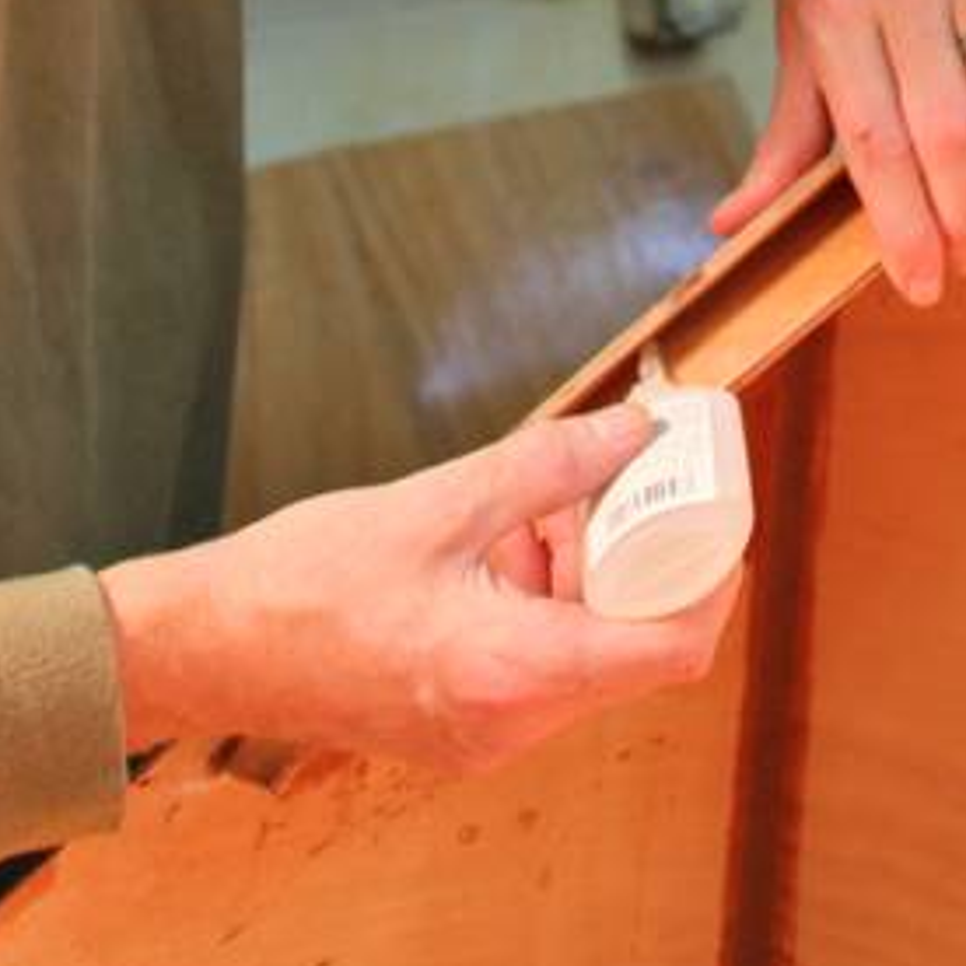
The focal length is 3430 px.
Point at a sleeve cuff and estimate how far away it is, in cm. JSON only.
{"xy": [22, 712], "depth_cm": 107.5}
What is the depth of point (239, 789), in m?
1.169
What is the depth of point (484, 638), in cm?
108.3
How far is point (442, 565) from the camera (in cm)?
109.4
